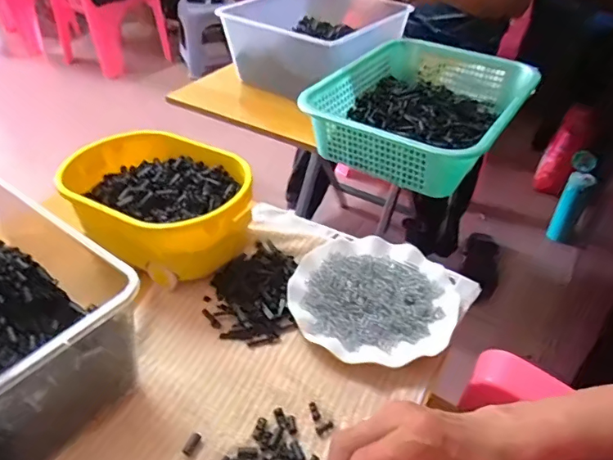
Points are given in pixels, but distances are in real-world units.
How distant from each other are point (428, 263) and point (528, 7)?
41.79 inches

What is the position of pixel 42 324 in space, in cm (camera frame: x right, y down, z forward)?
(-26.4, 9.4, 49.4)

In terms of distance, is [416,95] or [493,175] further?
[493,175]

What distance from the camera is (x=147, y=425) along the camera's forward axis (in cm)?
45.0

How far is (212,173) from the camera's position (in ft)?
2.03

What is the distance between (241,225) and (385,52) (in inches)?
22.58

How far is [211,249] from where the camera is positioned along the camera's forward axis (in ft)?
1.78

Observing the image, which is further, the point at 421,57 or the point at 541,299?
the point at 541,299

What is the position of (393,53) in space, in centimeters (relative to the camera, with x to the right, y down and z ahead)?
(17.1, -34.8, 96.5)

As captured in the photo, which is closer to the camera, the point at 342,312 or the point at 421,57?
the point at 342,312

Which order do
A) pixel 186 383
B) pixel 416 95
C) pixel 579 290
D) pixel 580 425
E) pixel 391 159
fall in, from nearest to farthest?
1. pixel 580 425
2. pixel 186 383
3. pixel 391 159
4. pixel 416 95
5. pixel 579 290

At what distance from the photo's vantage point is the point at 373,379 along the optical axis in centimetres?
47.6

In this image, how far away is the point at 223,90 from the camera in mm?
1049

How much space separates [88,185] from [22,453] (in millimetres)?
350

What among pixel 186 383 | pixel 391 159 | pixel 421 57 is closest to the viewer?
pixel 186 383

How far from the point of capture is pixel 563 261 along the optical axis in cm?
136.5

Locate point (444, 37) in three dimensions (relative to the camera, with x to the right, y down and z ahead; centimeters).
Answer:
(40.5, -56.4, 143.0)

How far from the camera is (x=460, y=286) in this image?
584mm

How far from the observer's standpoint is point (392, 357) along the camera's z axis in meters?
0.49

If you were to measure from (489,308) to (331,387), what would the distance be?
40.80 inches

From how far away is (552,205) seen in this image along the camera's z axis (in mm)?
1628

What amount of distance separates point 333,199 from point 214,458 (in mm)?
1174

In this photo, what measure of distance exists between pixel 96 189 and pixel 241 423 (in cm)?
36.4
